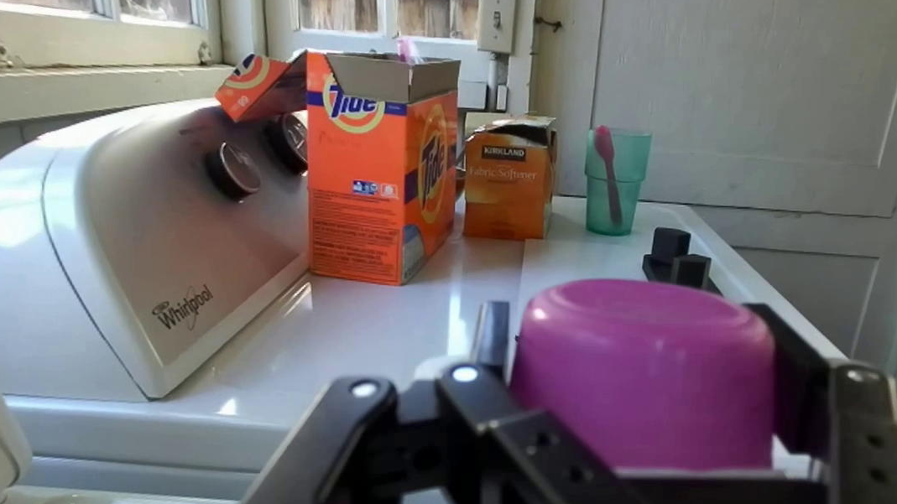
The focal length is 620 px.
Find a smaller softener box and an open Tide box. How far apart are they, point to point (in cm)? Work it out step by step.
Smaller softener box: pixel (507, 194), depth ≈ 78.7 cm
Open Tide box: pixel (356, 205), depth ≈ 60.3 cm
Difference in the image plane ≈ 15.2 cm
Depth difference = 78.7 − 60.3 = 18.4 cm
Total distance = √(difference in the image plane² + depth difference²) = √(15.2² + 18.4²) = 23.9 cm
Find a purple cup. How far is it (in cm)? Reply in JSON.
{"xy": [640, 400], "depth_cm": 11.9}
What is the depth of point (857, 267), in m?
1.305
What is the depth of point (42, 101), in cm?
66.6
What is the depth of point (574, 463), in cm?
8.9
